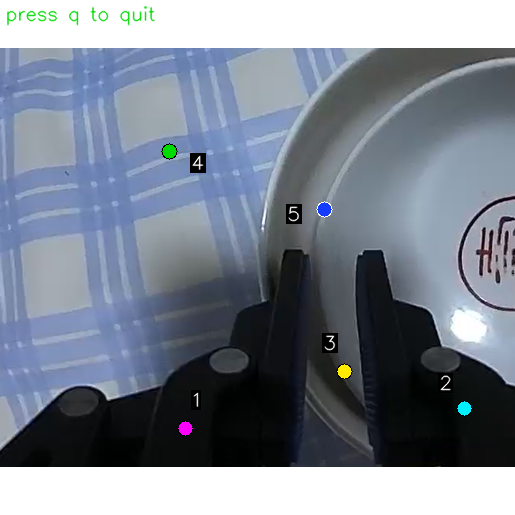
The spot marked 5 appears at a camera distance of one hundred thirty millimetres.
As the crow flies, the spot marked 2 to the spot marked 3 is seventy millimetres.
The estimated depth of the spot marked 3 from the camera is one hundred thirty-eight millimetres.
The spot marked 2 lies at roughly sixty-nine millimetres from the camera.
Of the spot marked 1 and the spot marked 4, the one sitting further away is the spot marked 4.
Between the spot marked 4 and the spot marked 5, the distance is eighty-two millimetres.
